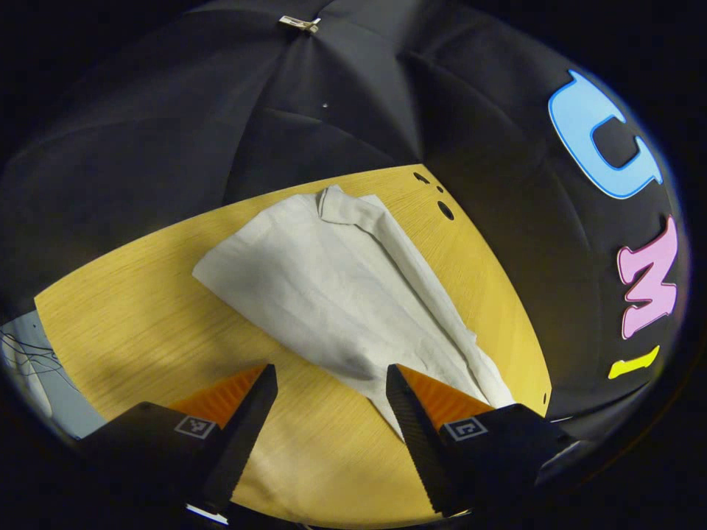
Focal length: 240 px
Please tell me the depth of the spot at pixel column 300, row 148 as seen from the camera.
[A] 252 mm
[B] 552 mm
=> [B]
Please tell me the depth of the spot at pixel column 167, row 388 as seen from the camera.
[A] 86 mm
[B] 52 mm
=> [A]
Please tell me the depth of the spot at pixel column 365, row 429 as seen from the camera.
[A] 217 mm
[B] 140 mm
=> [B]
Please tell me the depth of the spot at pixel column 431, row 352 as seen from the camera.
[A] 103 mm
[B] 50 mm
[C] 210 mm
=> [C]
